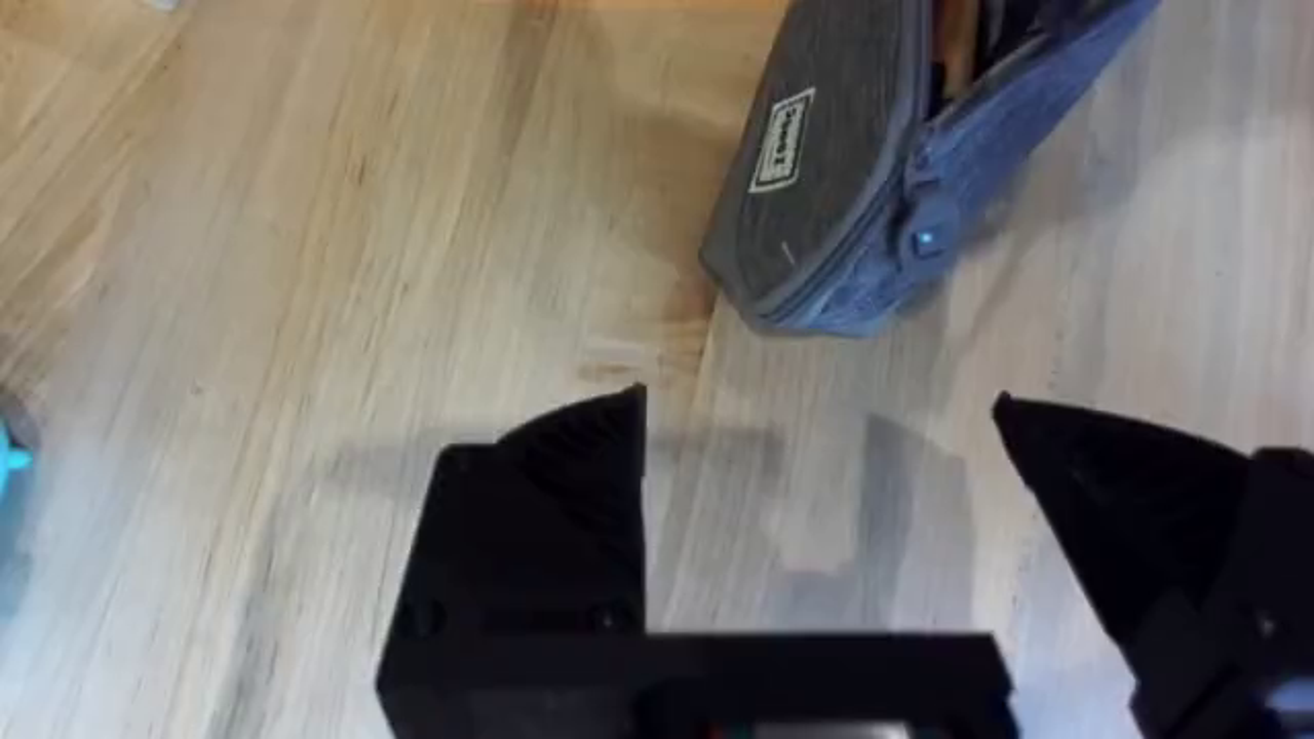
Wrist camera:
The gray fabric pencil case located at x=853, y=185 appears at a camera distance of 222mm.
